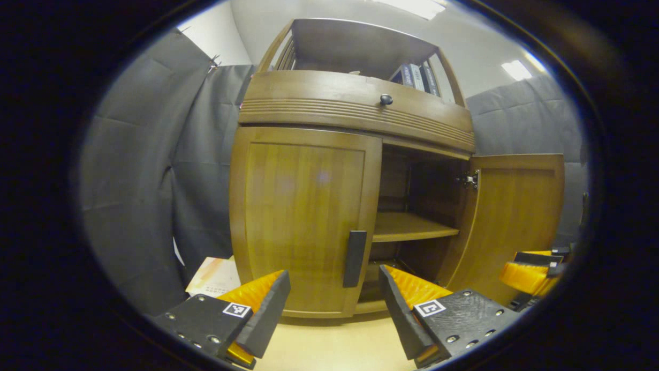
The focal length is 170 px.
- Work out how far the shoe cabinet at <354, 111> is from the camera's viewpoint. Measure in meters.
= 0.33
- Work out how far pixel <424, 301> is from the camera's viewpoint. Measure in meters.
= 0.07
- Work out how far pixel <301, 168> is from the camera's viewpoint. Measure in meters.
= 0.32
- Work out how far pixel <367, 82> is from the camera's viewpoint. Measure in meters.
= 0.33
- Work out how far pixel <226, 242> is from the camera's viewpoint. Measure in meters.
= 0.78
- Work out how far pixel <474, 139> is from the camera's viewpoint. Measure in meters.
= 0.34
